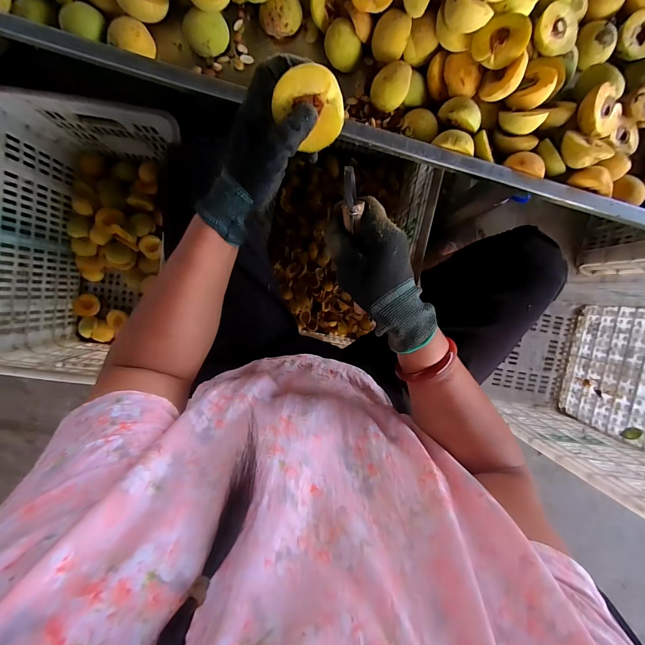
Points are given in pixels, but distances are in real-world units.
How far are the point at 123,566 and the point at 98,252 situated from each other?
83.4cm

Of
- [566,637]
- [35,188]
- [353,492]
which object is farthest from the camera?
[35,188]

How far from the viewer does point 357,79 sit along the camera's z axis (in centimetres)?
50.4

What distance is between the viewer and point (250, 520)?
20.4cm

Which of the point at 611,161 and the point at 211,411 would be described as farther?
the point at 611,161

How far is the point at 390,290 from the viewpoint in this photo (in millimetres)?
290

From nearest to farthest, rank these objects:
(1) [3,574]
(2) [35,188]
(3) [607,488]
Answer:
(1) [3,574] < (3) [607,488] < (2) [35,188]

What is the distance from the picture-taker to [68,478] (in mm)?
195

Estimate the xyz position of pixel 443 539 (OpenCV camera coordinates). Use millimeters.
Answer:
(86, 154, 226)

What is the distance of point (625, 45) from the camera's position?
466mm

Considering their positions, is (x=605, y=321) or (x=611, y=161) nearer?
(x=611, y=161)

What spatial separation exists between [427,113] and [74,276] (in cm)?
86.1

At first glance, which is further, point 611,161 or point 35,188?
point 35,188

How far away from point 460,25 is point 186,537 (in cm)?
57.5

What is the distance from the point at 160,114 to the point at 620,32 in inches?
29.31

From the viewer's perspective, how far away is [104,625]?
14.1 cm

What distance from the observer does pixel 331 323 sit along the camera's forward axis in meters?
0.85

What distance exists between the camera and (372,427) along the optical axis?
0.33 meters

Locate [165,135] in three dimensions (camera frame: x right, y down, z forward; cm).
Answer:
(-31.1, -37.0, 63.1)

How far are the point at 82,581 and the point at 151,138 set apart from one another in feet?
2.42

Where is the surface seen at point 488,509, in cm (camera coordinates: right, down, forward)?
(13.4, 15.1, 25.8)

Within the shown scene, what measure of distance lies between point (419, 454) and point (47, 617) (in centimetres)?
26.2

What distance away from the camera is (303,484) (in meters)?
0.24
